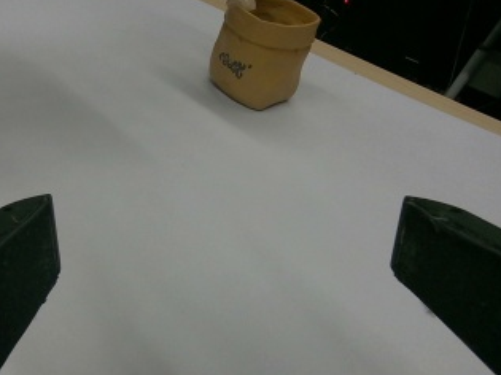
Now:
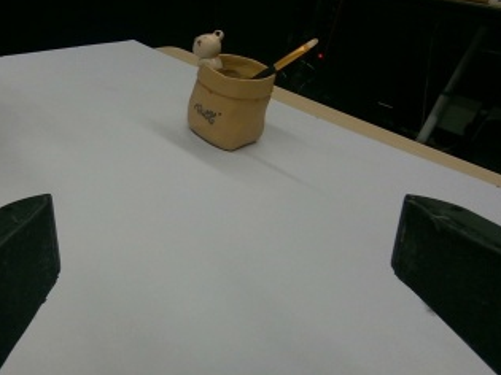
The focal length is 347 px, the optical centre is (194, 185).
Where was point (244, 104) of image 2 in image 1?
[280, 55]
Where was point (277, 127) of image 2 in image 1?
[312, 84]
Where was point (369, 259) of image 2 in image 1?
hidden
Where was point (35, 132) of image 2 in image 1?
[35, 81]
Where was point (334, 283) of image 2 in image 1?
[381, 276]
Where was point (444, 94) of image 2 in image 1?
[481, 49]
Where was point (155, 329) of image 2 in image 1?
[176, 328]
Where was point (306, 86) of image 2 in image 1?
[327, 35]
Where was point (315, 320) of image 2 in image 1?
[361, 321]
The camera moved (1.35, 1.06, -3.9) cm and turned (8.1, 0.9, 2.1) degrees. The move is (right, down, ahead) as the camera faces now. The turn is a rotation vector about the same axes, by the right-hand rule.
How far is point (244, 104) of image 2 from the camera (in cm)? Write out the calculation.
In image 1: (280, 55)
Lens distortion: small
With the camera's turn undone = (280, 55) rotated by (-8.1, -0.9, -2.1) degrees = (267, 106)
Parallax in x = 267 − 244 = 23 px
Pixels from centre = 267 − 194 = 73 px
Depth = (focal length × move right − pixels from centre × move ahead) ÷ parallax = (347 × 1.35 − 73 × (-3.9)) ÷ 23 = (468.45 − (-284.7)) ÷ 23 = 753.15 ÷ 23 = 32.7 cm
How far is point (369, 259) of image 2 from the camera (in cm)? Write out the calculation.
In image 1: hidden, so can't triangulate
Depth ≈ 24.9 cm
